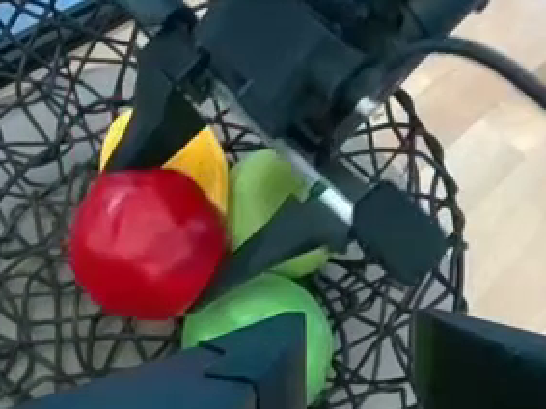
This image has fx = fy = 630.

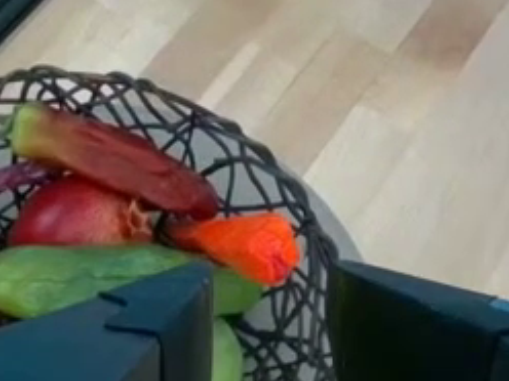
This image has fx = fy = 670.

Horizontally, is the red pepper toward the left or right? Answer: left
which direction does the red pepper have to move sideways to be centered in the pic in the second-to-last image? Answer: right
